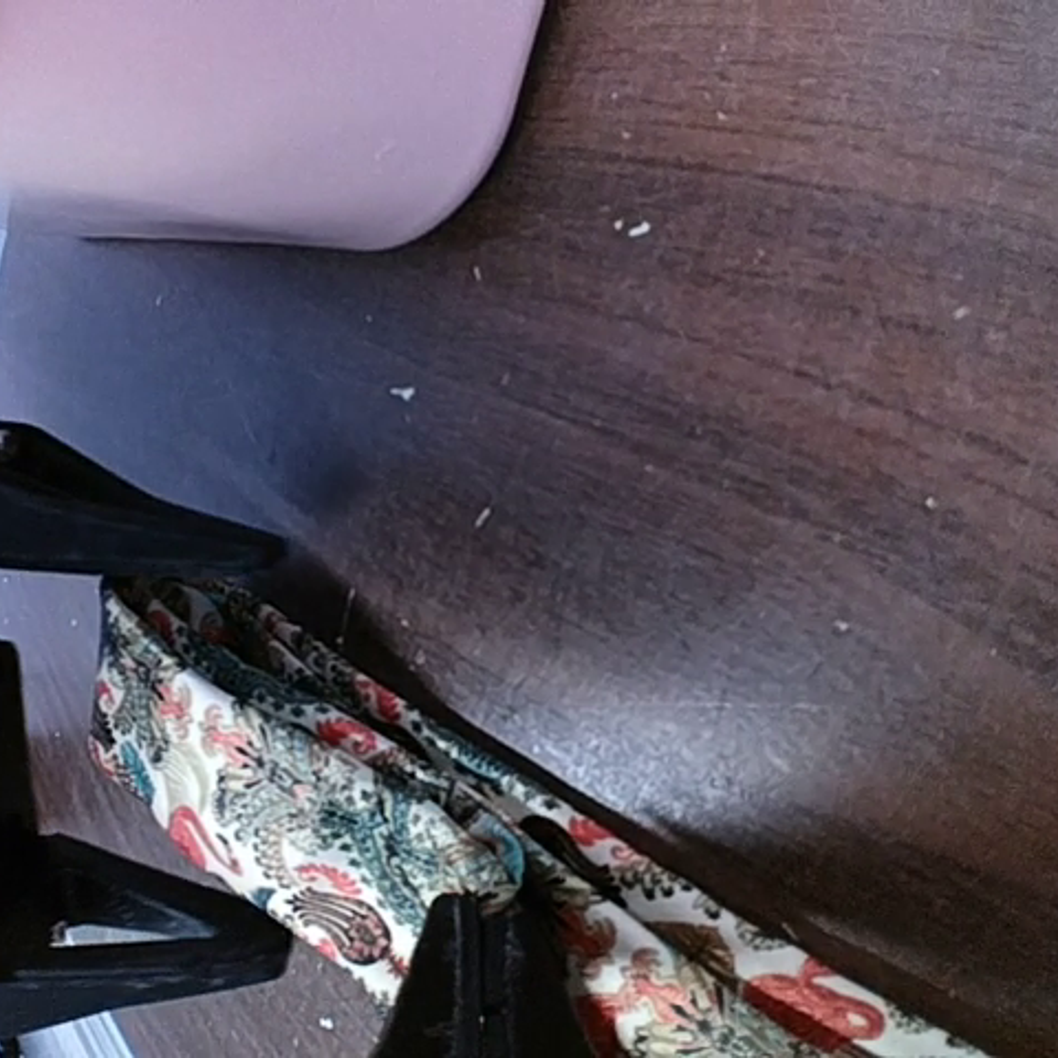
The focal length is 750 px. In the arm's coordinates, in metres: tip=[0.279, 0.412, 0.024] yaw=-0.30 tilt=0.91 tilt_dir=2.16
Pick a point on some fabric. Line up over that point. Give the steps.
Fabric: at (296, 781)
Spot straight below the gripper: (532, 904)
Offset right in the picture ≈ -0.028 m
Offset up in the picture ≈ 0.019 m
Picture right, in the arm's axes = (cos(yaw), sin(yaw)) = (cos(-0.30), sin(-0.30)) = (0.955, -0.296)
Picture up, in the arm's axes = (-sin(yaw), cos(yaw)) = (0.296, 0.955)
Move = offset right × picture right + offset up × picture up = -0.028 × (0.955, -0.296) + 0.019 × (0.296, 0.955) = (-0.021, 0.026) m
New position = tip + move = (0.279, 0.412) + (-0.021, 0.026) = (0.258, 0.438) m
Length of the move = √((-0.021)² + 0.026²) = 0.033 m
Lined up before moving (within 0.02 m)? 0.033 ≥ 0.02, so no
